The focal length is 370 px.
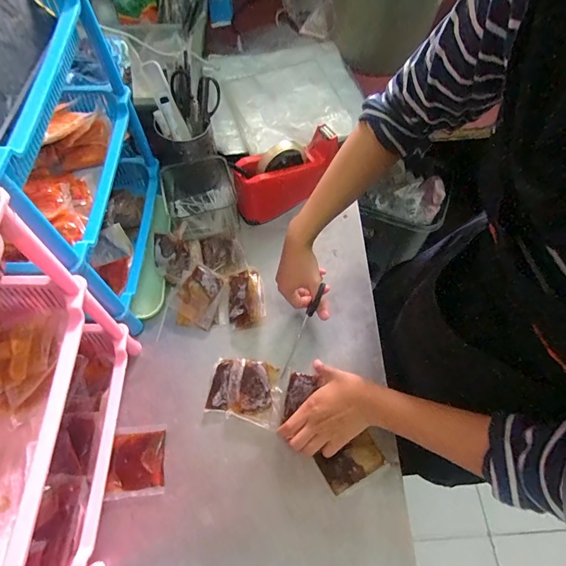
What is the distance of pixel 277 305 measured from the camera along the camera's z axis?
1.985 ft

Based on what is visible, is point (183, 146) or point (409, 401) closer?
point (409, 401)

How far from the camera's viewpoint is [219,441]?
1.681 ft

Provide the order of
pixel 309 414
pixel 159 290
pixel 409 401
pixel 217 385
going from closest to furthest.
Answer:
pixel 409 401 < pixel 309 414 < pixel 217 385 < pixel 159 290

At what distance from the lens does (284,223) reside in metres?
0.687

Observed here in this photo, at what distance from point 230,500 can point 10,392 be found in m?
0.293

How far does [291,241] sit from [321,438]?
25.9 cm

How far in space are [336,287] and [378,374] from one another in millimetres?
165

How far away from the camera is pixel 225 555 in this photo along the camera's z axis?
1.496 ft

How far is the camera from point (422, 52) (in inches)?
14.34

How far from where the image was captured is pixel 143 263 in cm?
58.8

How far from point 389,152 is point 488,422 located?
0.318 metres

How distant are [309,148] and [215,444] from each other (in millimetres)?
498

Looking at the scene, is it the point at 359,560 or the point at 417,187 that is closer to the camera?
the point at 359,560

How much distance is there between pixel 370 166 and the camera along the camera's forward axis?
1.509 ft

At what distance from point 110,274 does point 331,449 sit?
0.430 m

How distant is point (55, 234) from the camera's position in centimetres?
36.4

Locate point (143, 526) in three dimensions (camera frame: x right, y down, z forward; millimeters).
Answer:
(-175, 304, 458)

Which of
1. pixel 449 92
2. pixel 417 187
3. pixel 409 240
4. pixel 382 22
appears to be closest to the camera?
pixel 449 92

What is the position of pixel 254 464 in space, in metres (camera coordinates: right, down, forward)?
(-0.039, 0.246, 0.496)

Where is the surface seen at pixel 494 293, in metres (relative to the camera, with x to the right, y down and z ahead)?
(0.212, 0.010, 0.368)

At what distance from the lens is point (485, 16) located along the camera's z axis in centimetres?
27.0

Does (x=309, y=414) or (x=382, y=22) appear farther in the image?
(x=382, y=22)
